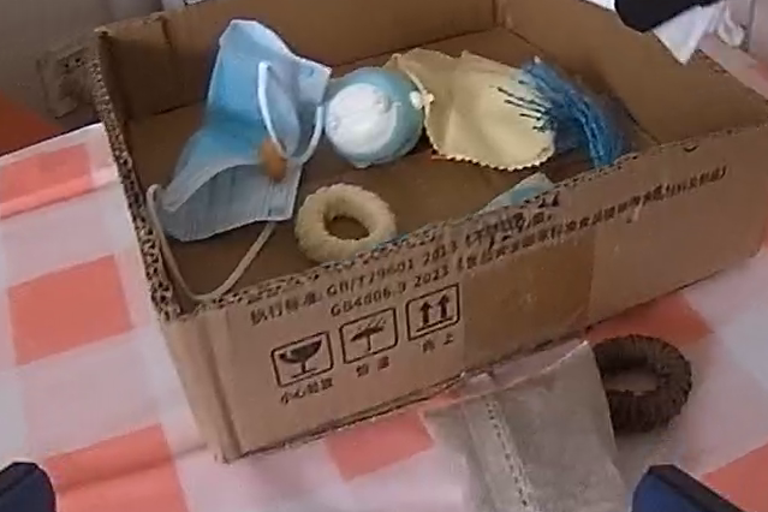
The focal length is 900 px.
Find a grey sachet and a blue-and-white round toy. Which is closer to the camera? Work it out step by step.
Grey sachet: pixel (541, 494), depth ~ 27.0 cm
Blue-and-white round toy: pixel (375, 118), depth ~ 39.2 cm
Comparison: 27.0 < 39.2
Closer: grey sachet
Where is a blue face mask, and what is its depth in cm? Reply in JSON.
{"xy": [234, 164], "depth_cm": 39.1}
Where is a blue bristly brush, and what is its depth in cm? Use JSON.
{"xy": [577, 112], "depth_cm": 40.0}
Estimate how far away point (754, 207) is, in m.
0.341
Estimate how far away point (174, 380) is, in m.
0.353
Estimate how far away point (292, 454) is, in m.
0.319
